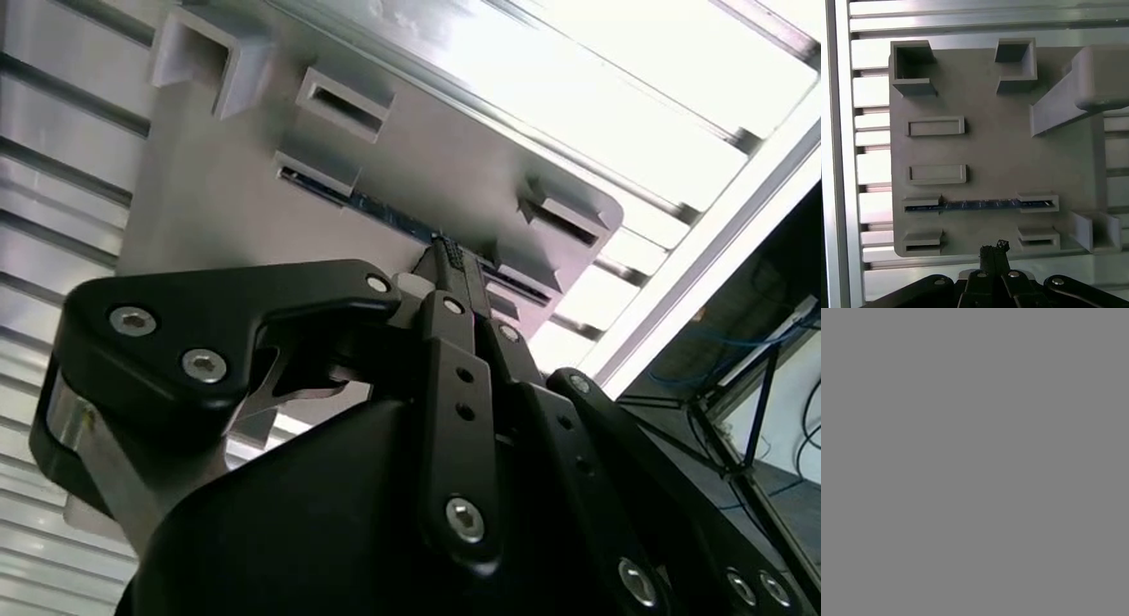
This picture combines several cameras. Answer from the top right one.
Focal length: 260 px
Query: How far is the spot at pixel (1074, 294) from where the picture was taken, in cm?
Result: 9.9 centimeters
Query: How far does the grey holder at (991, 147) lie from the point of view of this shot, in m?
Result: 0.256 meters
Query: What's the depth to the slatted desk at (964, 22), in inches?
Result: 10.5 inches
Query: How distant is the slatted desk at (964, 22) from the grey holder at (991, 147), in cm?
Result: 13.5 centimeters
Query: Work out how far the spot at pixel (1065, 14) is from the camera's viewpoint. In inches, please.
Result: 10.6 inches
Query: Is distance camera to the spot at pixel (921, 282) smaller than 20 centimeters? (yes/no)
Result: yes
